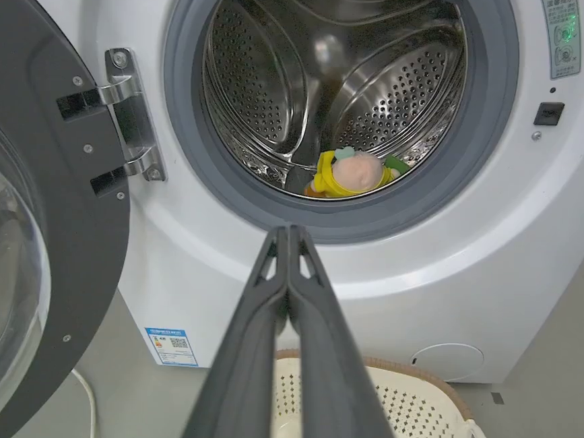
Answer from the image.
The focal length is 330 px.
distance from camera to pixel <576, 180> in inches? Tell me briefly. About 12.7 in from the camera.
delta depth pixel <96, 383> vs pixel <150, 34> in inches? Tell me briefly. About 12.4 in further away.
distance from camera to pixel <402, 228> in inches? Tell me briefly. Around 15.8 in.
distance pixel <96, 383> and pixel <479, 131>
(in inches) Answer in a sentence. I get 29.5 in.
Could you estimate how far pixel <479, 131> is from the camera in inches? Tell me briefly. 12.7 in from the camera.
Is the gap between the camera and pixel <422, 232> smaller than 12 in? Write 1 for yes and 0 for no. 0
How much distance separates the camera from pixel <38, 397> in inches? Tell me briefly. 12.8 in from the camera.
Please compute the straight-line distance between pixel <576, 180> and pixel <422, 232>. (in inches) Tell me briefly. Approximately 6.4 in.
